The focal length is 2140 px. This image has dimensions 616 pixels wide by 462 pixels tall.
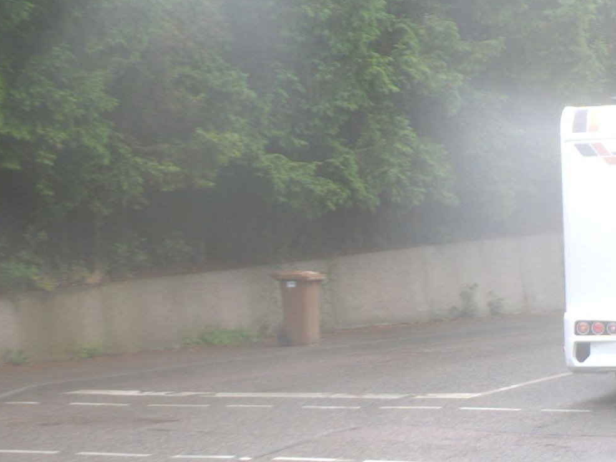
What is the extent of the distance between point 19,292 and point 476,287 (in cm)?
1133

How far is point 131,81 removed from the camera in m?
26.2

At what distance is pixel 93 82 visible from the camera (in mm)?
23569

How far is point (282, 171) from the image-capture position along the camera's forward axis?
2674 centimetres

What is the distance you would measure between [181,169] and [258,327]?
11.6ft

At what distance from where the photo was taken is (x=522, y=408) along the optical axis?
18273 mm

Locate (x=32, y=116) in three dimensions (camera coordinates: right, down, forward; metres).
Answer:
(-3.32, -1.37, 25.82)

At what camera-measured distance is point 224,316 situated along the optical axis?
27809mm

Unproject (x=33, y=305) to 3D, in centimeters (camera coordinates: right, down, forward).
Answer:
(-309, 83, 2408)

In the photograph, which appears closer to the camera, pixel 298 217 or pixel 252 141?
pixel 252 141

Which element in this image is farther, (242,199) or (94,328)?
(242,199)

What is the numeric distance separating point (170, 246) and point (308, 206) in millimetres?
1846

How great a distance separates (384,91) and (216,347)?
17.1 ft

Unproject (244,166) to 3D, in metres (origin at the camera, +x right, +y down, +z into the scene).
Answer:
(-0.77, -0.78, 25.89)

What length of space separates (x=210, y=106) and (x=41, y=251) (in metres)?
2.68

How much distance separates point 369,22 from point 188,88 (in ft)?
11.9

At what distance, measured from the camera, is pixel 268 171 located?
27112 mm

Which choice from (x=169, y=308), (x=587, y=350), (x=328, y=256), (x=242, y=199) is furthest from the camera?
(x=328, y=256)

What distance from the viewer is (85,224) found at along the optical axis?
2658 centimetres

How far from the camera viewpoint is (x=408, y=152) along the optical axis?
29.1 metres

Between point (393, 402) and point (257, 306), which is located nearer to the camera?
point (393, 402)

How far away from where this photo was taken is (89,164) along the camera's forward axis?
2451 cm

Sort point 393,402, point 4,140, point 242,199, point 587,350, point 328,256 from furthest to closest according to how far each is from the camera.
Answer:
1. point 328,256
2. point 242,199
3. point 4,140
4. point 393,402
5. point 587,350
